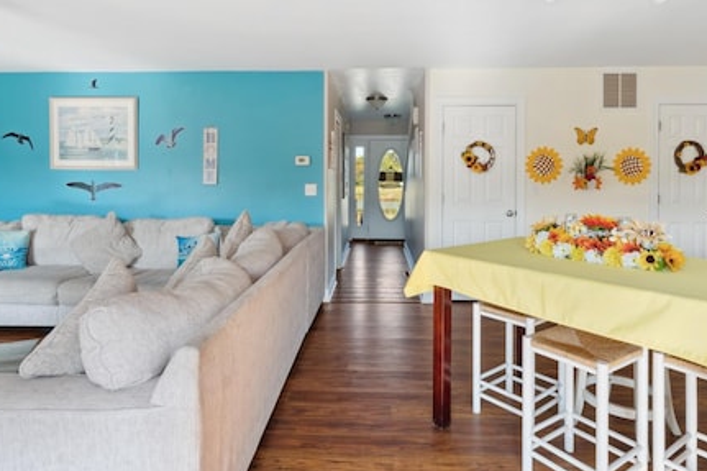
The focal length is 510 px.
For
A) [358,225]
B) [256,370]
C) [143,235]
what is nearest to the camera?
[256,370]

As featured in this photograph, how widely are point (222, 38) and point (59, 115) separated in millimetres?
2243

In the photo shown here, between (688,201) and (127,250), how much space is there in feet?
17.7

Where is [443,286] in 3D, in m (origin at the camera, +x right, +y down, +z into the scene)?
(0.43, 0.25, 2.39)

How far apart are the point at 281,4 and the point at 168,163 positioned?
2430 mm

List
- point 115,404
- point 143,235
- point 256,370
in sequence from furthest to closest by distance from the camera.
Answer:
point 143,235, point 256,370, point 115,404

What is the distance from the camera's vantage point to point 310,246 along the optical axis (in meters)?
4.06

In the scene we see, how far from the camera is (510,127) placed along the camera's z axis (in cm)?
520

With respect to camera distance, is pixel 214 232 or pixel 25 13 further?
pixel 214 232

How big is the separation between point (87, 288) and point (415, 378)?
8.37ft

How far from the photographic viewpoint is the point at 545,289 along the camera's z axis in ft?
6.14

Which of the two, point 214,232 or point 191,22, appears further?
point 214,232

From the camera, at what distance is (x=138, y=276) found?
13.6 ft

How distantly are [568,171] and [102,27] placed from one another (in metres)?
4.32

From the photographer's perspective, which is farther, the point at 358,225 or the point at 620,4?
the point at 358,225

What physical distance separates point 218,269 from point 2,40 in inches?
141

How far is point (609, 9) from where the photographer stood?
11.4ft

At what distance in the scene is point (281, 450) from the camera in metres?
2.16

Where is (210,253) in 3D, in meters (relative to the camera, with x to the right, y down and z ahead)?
(-0.71, 0.10, 2.54)

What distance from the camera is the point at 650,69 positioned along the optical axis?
5058 mm

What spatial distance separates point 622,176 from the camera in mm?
5074

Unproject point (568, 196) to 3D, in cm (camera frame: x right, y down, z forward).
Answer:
(221, -39, 515)

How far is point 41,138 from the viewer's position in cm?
531
